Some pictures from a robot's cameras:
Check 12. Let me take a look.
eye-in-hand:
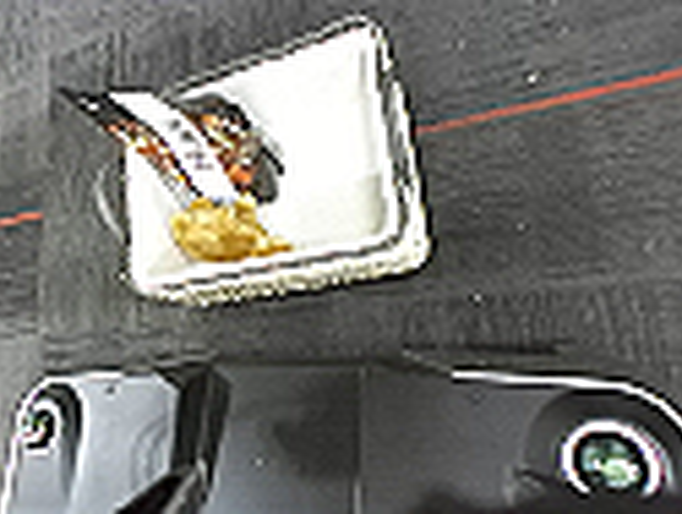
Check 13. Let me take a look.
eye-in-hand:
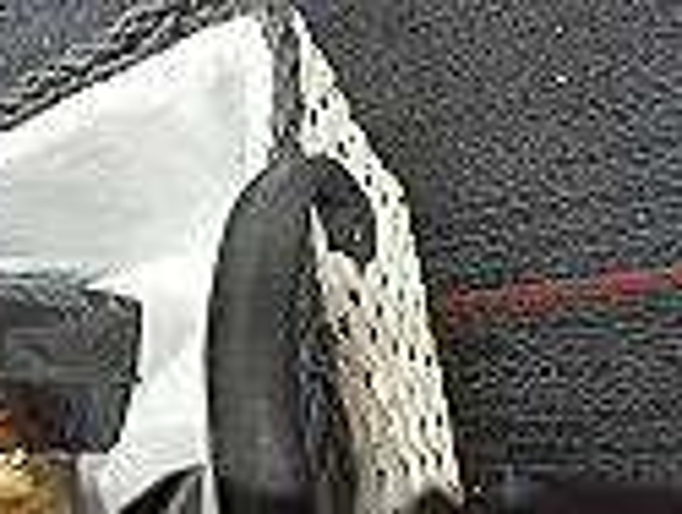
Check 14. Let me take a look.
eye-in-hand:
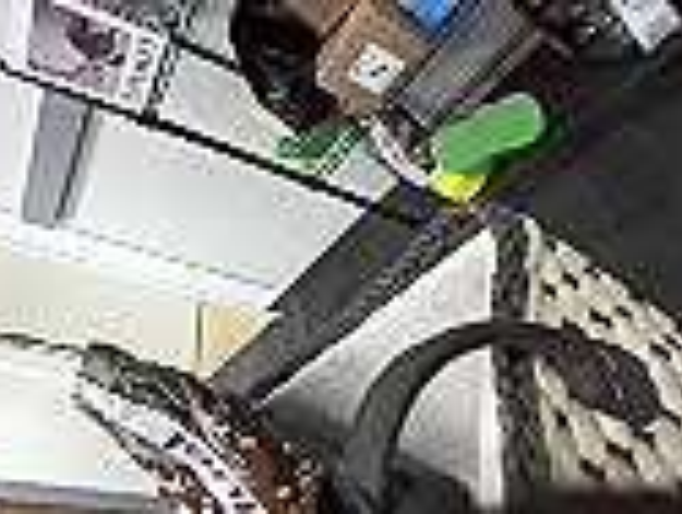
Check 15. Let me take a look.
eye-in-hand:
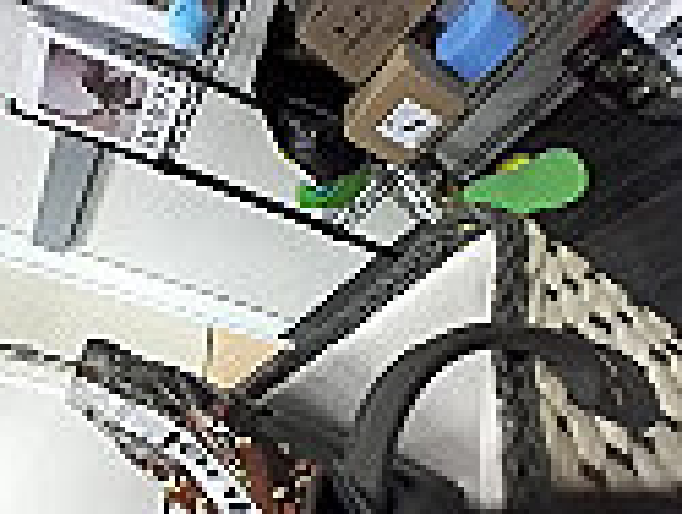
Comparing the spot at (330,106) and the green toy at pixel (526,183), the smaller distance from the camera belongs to the spot at (330,106).
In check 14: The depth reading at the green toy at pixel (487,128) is 110.1 cm.
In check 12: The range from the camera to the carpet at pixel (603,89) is 64.7 cm.
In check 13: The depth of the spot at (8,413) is 22.7 cm.
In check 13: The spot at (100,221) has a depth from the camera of 26.4 cm.
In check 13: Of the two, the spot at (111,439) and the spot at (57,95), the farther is the spot at (111,439).
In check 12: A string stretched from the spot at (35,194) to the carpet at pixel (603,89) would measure 102.4 cm.
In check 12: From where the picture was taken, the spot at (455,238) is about 67.2 cm away.
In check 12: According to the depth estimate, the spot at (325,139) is 74.5 cm from the camera.
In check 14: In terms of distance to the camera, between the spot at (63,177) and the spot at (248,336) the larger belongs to the spot at (248,336).
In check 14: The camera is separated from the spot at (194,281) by 204.5 cm.
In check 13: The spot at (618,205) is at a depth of 25.6 cm.
